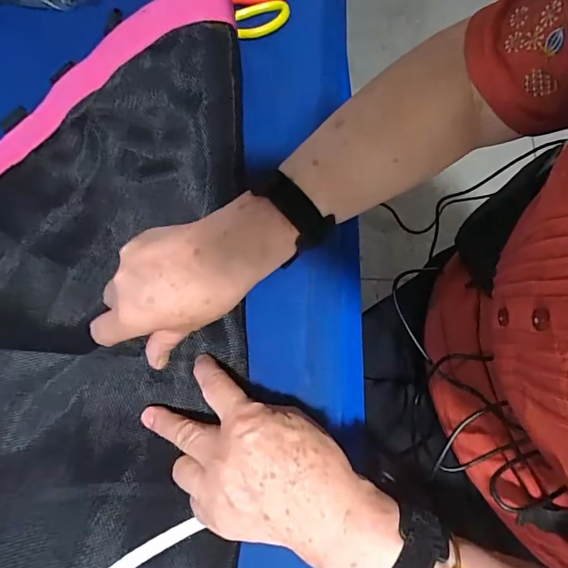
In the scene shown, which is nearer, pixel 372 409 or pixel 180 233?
pixel 180 233

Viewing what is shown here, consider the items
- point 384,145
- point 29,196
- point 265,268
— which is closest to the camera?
point 384,145

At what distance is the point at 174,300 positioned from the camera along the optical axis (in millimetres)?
306

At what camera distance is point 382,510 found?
27.8 centimetres

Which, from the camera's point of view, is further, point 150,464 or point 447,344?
point 447,344

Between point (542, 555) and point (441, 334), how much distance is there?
191mm

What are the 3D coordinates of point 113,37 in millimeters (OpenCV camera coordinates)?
(-166, -246, 416)

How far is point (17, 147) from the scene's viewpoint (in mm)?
458

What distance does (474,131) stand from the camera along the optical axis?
0.306 metres

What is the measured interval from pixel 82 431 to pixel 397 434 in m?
0.283

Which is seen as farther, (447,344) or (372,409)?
(372,409)

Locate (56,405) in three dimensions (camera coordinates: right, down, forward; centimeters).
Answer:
(-18.4, 9.6, 38.2)

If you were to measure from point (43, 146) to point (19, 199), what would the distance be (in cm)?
5.9

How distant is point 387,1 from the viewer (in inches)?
55.46

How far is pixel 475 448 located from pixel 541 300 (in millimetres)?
199

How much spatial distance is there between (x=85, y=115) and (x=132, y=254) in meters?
0.222

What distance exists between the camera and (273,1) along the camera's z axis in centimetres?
50.1

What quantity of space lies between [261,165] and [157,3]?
181 millimetres

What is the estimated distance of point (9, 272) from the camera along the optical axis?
0.431 meters

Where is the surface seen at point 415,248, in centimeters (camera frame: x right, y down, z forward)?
(37.5, -10.5, 115.2)

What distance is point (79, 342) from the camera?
15.62 inches

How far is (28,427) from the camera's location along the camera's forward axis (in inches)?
14.89

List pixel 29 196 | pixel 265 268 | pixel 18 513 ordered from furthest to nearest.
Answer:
pixel 29 196 > pixel 18 513 > pixel 265 268
